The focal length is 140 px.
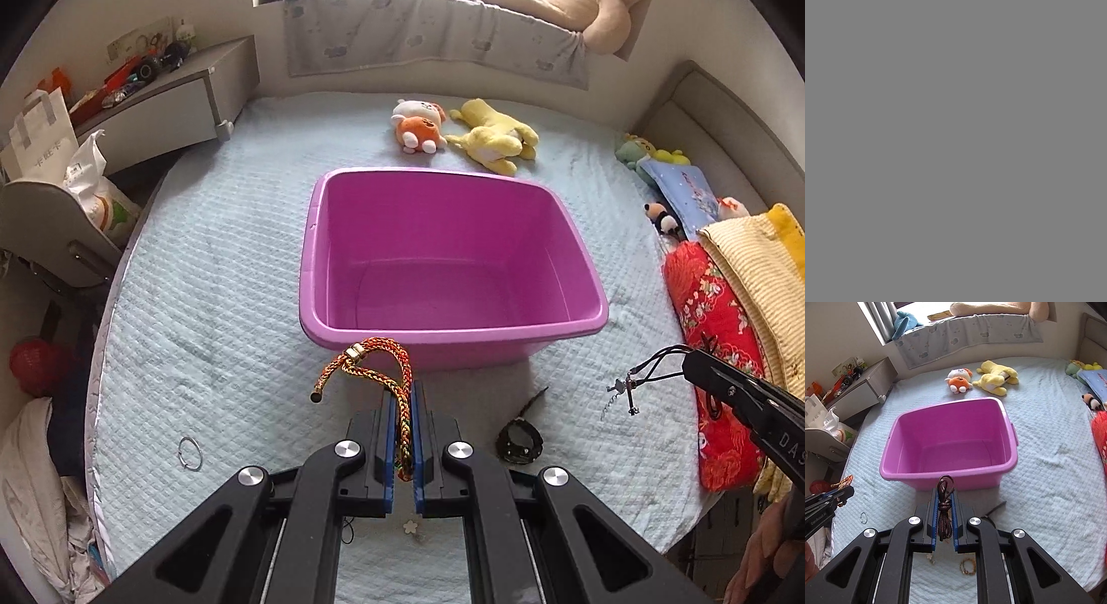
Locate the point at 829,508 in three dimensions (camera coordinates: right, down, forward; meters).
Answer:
(-0.146, 0.063, 0.108)

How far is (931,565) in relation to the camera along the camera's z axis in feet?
1.130

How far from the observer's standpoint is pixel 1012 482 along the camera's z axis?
1.457ft

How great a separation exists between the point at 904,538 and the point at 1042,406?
75.8cm

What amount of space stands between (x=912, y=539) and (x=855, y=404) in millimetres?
1067

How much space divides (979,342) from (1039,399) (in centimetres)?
65.4

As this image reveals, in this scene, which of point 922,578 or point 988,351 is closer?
point 922,578

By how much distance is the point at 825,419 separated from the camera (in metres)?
0.613

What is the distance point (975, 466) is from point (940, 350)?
0.954 meters

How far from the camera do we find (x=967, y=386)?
0.736 m

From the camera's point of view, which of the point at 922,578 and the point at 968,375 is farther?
the point at 968,375

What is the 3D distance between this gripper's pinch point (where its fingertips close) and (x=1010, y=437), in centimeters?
25.8

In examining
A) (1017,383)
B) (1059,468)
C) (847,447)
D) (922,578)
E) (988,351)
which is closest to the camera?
(922,578)

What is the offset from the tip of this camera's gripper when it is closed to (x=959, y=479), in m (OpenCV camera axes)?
(0.018, 0.023, 0.229)

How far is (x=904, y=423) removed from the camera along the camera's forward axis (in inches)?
18.95

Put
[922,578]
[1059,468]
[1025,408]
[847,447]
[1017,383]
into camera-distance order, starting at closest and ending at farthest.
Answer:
1. [922,578]
2. [1059,468]
3. [1025,408]
4. [1017,383]
5. [847,447]

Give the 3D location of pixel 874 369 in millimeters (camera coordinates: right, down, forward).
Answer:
(-537, -594, 743)

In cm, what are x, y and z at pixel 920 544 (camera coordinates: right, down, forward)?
(-1.7, 4.6, 6.0)

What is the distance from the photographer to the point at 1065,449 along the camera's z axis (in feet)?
1.489

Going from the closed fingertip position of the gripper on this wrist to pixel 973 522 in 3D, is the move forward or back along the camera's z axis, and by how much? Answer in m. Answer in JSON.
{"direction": "back", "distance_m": 0.054}

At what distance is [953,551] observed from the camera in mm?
361

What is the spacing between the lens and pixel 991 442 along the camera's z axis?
54.5 centimetres

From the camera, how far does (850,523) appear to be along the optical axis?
1.533 feet

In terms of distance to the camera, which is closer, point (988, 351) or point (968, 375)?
point (968, 375)

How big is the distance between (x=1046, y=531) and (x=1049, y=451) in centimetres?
29.5

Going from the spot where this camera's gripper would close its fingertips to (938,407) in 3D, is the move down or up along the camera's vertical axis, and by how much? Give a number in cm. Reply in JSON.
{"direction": "up", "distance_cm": 19.3}

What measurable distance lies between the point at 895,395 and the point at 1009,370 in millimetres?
801
